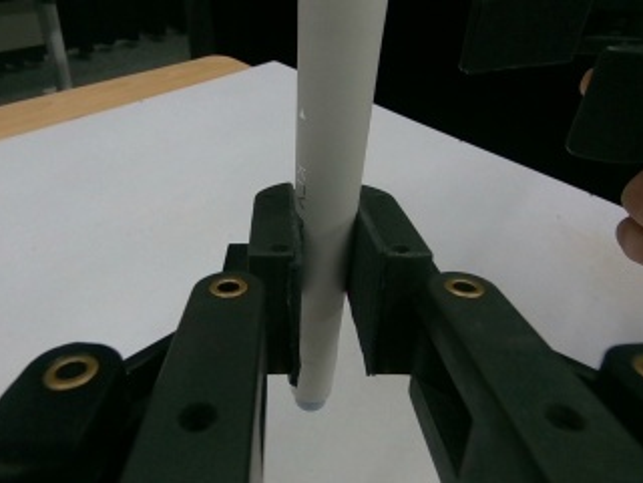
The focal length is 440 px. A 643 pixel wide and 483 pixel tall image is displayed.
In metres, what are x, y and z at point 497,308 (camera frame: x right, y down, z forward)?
(0.028, 0.011, 0.072)

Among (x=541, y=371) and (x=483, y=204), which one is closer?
(x=541, y=371)

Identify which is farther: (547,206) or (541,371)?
(547,206)

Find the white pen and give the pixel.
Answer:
(330, 182)

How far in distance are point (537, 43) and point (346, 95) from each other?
123 millimetres

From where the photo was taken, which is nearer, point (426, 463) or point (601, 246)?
point (426, 463)

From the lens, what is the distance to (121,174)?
317 mm

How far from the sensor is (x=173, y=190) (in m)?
0.313

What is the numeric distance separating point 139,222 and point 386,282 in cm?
24.1

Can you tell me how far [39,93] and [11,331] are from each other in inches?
74.12

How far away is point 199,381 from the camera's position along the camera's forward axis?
0.176ft

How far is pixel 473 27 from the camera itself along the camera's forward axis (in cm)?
14.9

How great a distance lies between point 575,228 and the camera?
0.363 meters

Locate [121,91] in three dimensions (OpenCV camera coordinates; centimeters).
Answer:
(-21.6, -16.2, 45.5)

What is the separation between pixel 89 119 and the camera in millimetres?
368

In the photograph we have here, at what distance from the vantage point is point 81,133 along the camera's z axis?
13.76 inches

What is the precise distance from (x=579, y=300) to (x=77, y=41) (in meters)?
2.341

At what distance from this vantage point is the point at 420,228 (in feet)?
1.080
